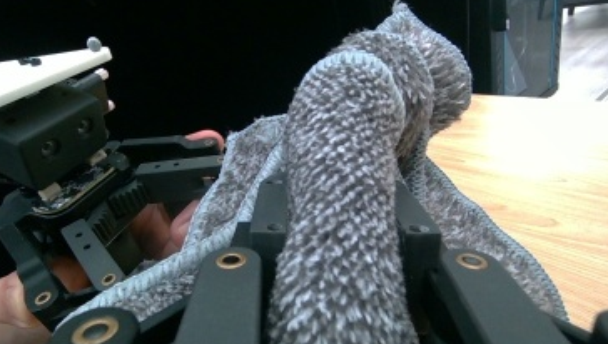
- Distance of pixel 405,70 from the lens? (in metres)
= 0.100
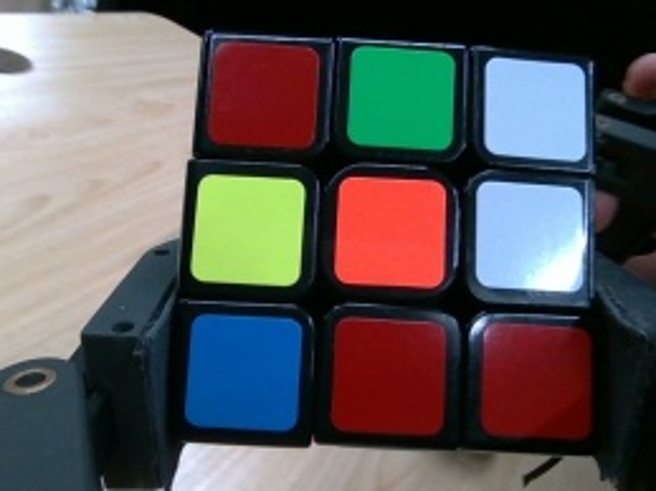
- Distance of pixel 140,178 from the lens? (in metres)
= 0.337
